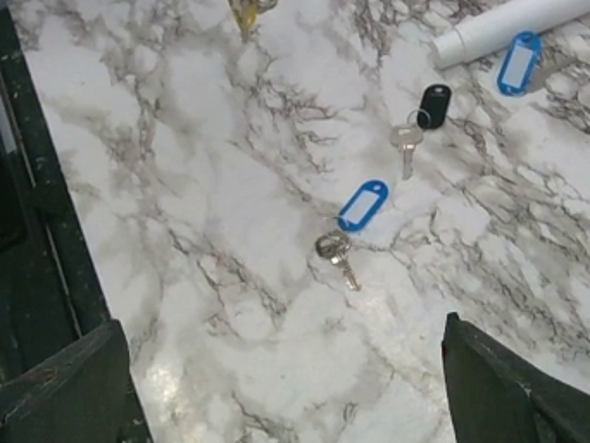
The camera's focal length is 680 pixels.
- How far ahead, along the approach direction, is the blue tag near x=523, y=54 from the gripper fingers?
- 14 inches
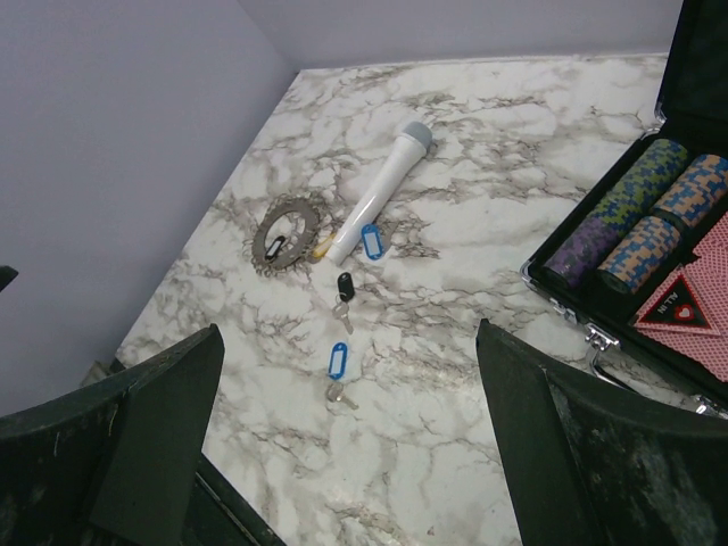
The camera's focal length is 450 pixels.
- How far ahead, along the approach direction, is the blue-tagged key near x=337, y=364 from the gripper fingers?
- 8 inches
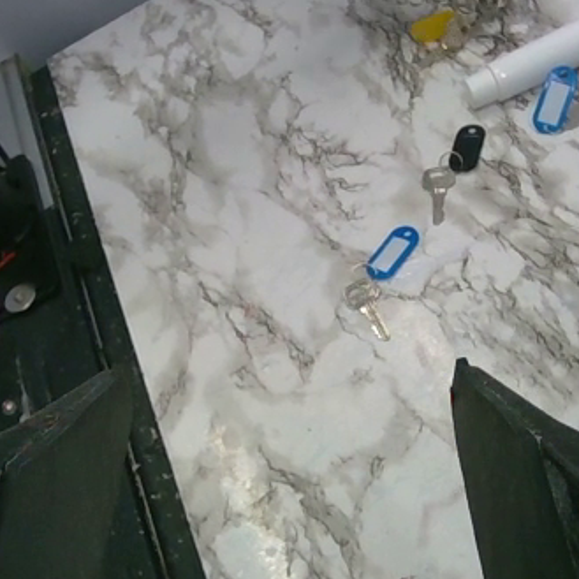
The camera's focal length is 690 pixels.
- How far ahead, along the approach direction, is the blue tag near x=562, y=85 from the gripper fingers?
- 14 inches
